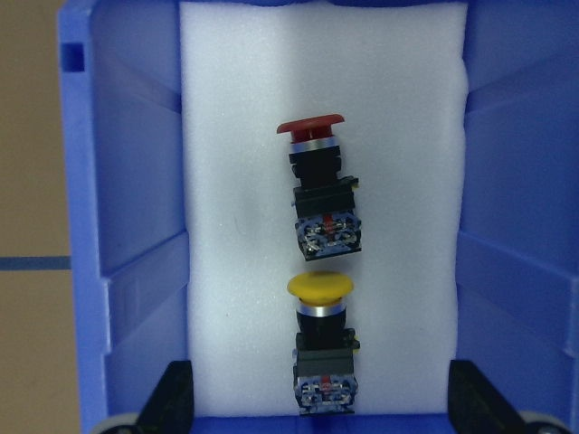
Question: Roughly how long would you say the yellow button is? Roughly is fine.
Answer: 0.04 m

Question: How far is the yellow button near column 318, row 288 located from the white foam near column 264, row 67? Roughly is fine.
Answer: 0.14 m

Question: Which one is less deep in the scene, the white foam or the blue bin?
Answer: the blue bin

